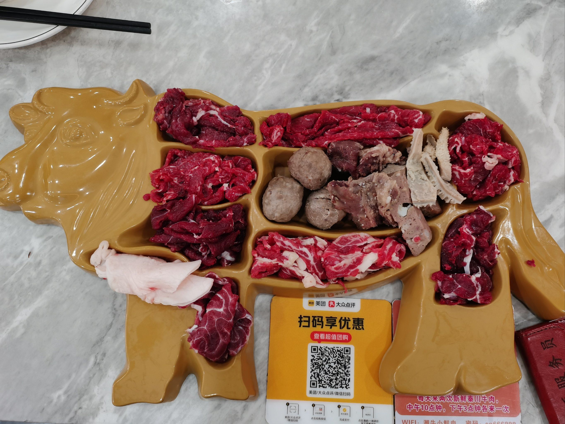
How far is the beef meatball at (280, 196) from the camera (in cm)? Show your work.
Opposite edges: (283, 175), (283, 222)
Physical size ≈ 4.0 cm
Size in pixels = 222 − 175 = 47 px
Focal length ≈ 440 px
Depth = focal length × physical size ÷ size in pixels = 440 × 4.0 ÷ 47 = 37.4 cm
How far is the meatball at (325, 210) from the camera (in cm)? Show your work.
Opposite edges: (309, 194), (333, 225)
Physical size ≈ 3.3 cm
Size in pixels = √((333 − 309)² + (225 − 194)²) = 39 px
Depth = focal length × physical size ÷ size in pixels = 440 × 3.3 ÷ 39 = 37.2 cm
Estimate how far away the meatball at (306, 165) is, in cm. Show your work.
Opposite edges: (287, 165), (331, 165)
Physical size ≈ 3.8 cm
Size in pixels = 331 − 287 = 44 px
Depth = focal length × physical size ÷ size in pixels = 440 × 3.8 ÷ 44 = 38.0 cm
